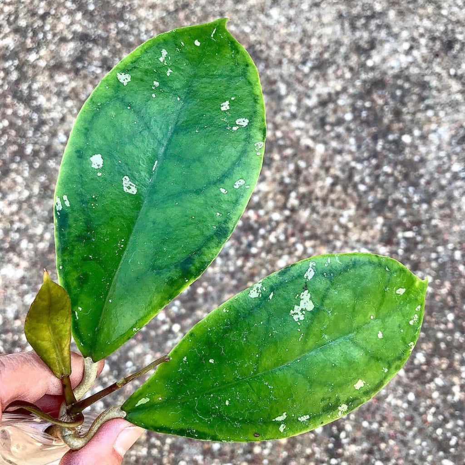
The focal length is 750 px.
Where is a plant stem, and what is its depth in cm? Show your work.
Pixel: (113, 387)
Opposite edges: (67, 412), (170, 357)
Size in the image = sqrt((170 - 67)^2 + (412 - 357)^2) = 117 px
True size ≈ 4.3 cm
Depth = focal length * true size / size in the image = 750 * 4.3 / 117 = 27.6 cm
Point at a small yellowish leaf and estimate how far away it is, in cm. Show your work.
Pixel: (51, 327)
Opposite edges: (44, 270), (56, 377)
Size in the image = sqrt((56 - 44)^2 + (377 - 270)^2) = 108 px
True size ≈ 3.7 cm
Depth = focal length * true size / size in the image = 750 * 3.7 / 108 = 25.7 cm
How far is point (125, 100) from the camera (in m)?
0.28
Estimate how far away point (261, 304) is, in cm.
27.4
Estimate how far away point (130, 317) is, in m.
0.28
